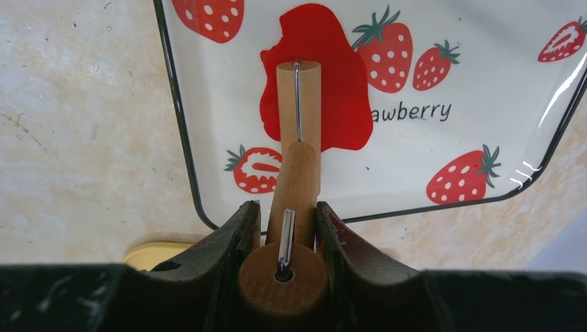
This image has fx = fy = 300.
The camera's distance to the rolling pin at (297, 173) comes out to 16.2 centimetres.
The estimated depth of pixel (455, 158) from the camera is 30.2 centimetres.
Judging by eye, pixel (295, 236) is 12.4 centimetres from the camera.
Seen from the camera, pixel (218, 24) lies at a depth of 19.6 centimetres.
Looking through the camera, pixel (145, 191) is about 24.9 centimetres away.
